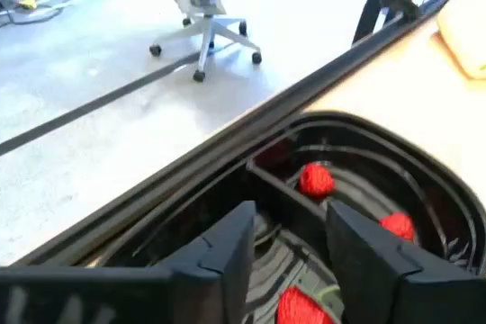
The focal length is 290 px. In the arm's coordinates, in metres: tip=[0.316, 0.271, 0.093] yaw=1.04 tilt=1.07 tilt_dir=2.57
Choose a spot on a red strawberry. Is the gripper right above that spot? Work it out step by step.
Red strawberry: at (301, 310)
Going straight down, the gripper lands at: (270, 288)
Gap right in the picture ≈ 0.016 m
Gap up in the picture ≈ -0.014 m
Picture right, in the arm's axes = (cos(yaw), sin(yaw)) = (cos(1.04), sin(1.04)) = (0.506, 0.862)
Picture up, in the arm's axes = (-sin(yaw), cos(yaw)) = (-0.862, 0.506)
Move = gap right × picture right + gap up × picture up = 0.016 × (0.506, 0.862) + (-0.014) × (-0.862, 0.506) = (0.020, 0.007) m
New position = tip + move = (0.316, 0.271) + (0.020, 0.007) = (0.336, 0.278) m
Length of the move = √(0.020² + 0.007²) = 0.021 m
Lined up (within 0.02 m)? 0.021 ≥ 0.02, so no
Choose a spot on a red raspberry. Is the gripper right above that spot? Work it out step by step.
Red raspberry: at (397, 223)
Going straight down, the gripper lands at: (270, 288)
Gap right in the picture ≈ 0.088 m
Gap up in the picture ≈ 0.044 m
Picture right, in the arm's axes = (cos(yaw), sin(yaw)) = (cos(1.04), sin(1.04)) = (0.506, 0.862)
Picture up, in the arm's axes = (-sin(yaw), cos(yaw)) = (-0.862, 0.506)
Move = gap right × picture right + gap up × picture up = 0.088 × (0.506, 0.862) + 0.044 × (-0.862, 0.506) = (0.007, 0.098) m
New position = tip + move = (0.316, 0.271) + (0.007, 0.098) = (0.323, 0.369) m
Length of the move = √(0.007² + 0.098²) = 0.098 m
Lined up (within 0.02 m)? 0.098 ≥ 0.02, so no
